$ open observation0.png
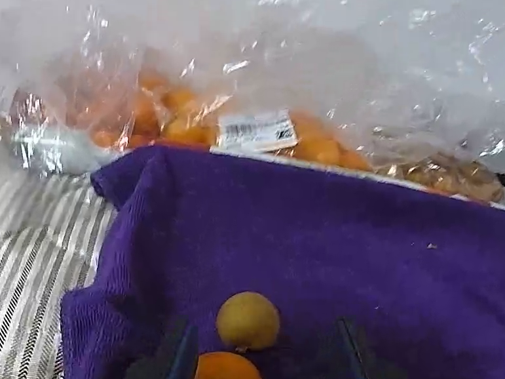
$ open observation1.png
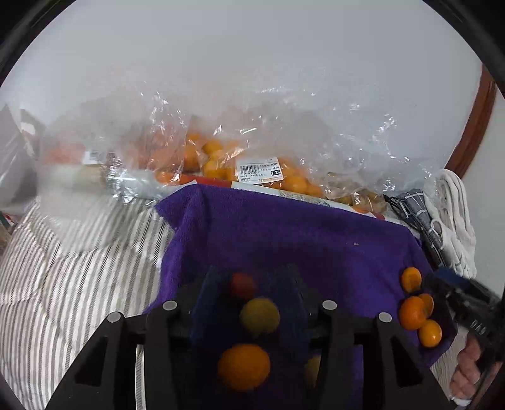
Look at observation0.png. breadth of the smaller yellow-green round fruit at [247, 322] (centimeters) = 2.8
